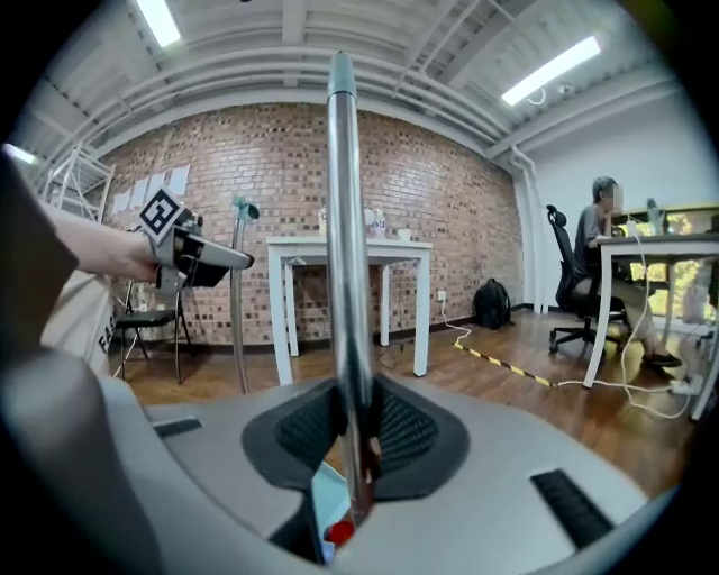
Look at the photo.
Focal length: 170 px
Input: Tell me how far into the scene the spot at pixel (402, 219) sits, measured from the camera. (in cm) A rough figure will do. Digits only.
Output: 150
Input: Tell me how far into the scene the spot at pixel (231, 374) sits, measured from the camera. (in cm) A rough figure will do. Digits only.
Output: 89
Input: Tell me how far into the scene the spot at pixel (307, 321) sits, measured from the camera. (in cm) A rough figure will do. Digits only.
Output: 132
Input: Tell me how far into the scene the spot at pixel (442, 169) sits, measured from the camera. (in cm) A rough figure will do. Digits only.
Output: 164
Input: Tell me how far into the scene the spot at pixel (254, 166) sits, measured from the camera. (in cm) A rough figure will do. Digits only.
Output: 115
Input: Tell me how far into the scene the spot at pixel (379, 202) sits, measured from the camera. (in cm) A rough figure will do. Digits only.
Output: 144
